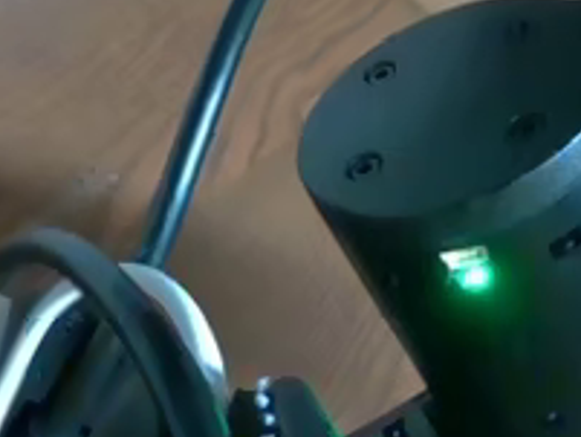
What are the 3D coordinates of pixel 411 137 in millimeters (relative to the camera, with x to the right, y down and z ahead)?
(19, -13, 151)

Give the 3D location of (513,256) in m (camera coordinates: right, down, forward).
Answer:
(0.032, 0.005, 0.141)

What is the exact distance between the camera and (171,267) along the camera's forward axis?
0.556 m

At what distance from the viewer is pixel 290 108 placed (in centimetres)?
70.7

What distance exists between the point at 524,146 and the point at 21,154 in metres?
0.437

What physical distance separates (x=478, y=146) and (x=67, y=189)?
1.399ft

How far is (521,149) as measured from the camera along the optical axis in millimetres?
138

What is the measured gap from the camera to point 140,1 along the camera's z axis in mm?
671

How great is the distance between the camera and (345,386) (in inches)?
23.15

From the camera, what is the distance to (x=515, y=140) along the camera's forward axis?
14.2 centimetres

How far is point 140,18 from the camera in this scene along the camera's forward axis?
2.167 feet

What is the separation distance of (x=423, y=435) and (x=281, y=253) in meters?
0.419

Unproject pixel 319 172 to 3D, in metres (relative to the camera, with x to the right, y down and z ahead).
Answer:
(0.004, -0.008, 0.155)

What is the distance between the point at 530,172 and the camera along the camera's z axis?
13.4 cm

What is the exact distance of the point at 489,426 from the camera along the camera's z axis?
0.170 metres
